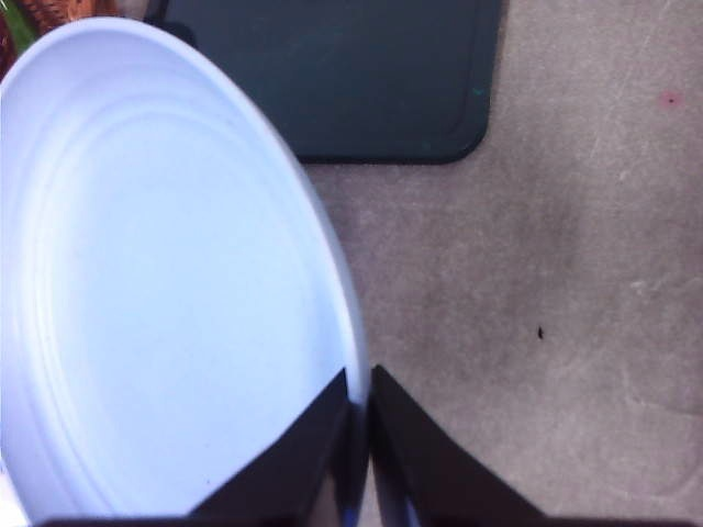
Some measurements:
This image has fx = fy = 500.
Relative to the camera, is the spot at pixel (267, 393) farther off than the plate at (165, 284)? Answer: No
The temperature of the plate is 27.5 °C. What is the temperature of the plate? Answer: 27.5 °C
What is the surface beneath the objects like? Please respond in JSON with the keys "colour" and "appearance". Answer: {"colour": "greyish-brown", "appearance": "flat and slightly mottled, with a few small marks"}
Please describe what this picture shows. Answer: A pale blue plate is held tilted at the dark tips of a gripper above a greyish-brown surface, with a dark rectangular object with rounded corners behind it and part of a reddish-brown item with something green in the top-left corner.
Which of the spot at pixel (502, 449) and the spot at pixel (449, 130) is at the greater distance from the camera? Answer: The spot at pixel (449, 130)
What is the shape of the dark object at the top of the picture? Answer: It appears to be rectangular with rounded corners.
How far is the spot at pixel (449, 130) located from the plate at (165, 284) in inches? Answer: 7.0 in
